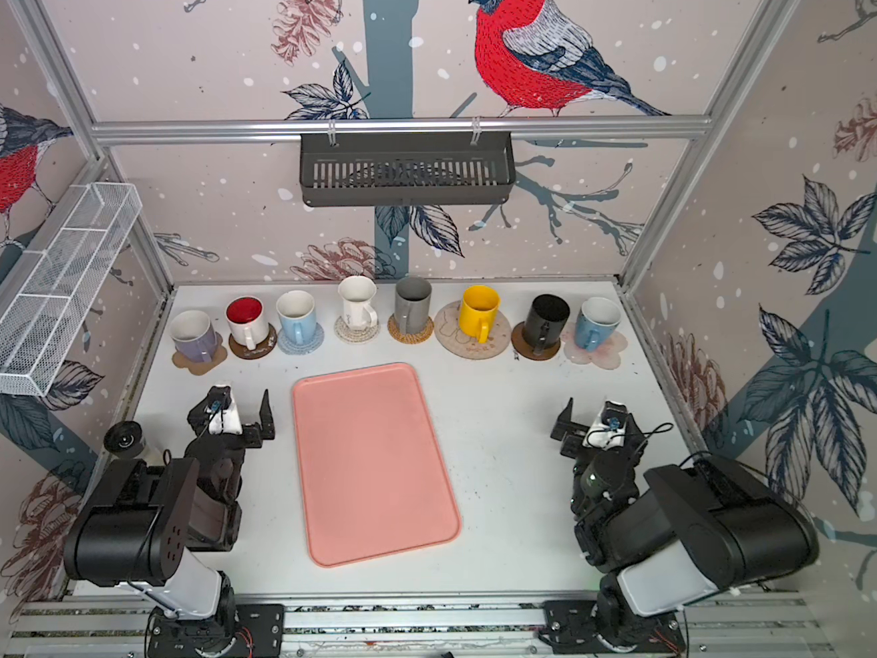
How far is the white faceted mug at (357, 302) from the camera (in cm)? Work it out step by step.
Physical size ≈ 12.2 cm
Endpoints: (357, 274), (357, 329)
Apparent size = 329 − 274 = 55 px
Focal length ≈ 490 px
Depth = focal length × physical size / apparent size = 490 × 12.2 / 55 = 108.7 cm
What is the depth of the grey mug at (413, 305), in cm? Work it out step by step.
Physical size ≈ 13.0 cm
Endpoints: (413, 276), (413, 334)
Apparent size = 334 − 276 = 58 px
Depth = focal length × physical size / apparent size = 490 × 13.0 / 58 = 109.8 cm
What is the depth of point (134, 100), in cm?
91.5
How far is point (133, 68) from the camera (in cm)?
86.7
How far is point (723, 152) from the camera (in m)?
0.95
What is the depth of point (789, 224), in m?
0.76
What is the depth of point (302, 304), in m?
1.07
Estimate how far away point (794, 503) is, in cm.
77.7
